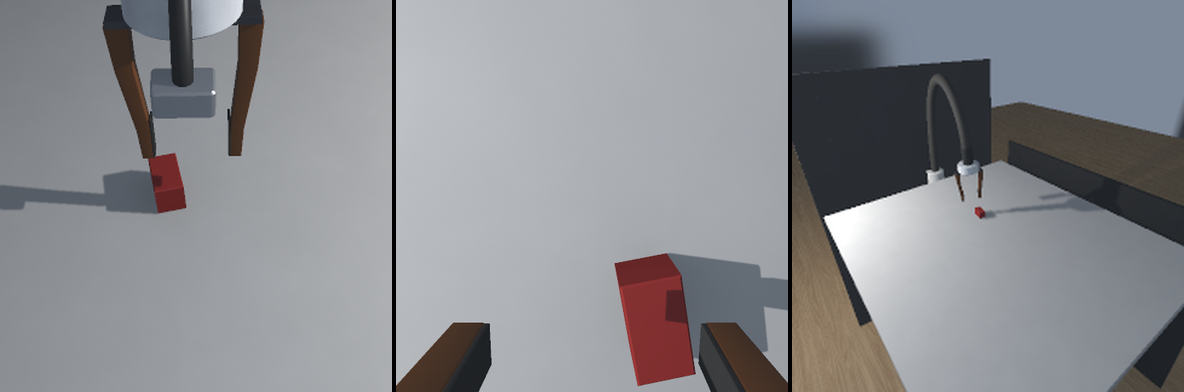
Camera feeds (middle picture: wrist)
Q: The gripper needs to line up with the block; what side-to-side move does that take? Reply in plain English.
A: For the fingers to line up with the block, the hand should shift 2.5 cm right.
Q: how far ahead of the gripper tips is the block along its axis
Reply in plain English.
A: Counting only the direction the gripper points, the block is ahead of the jaw tips by 4.4 cm.
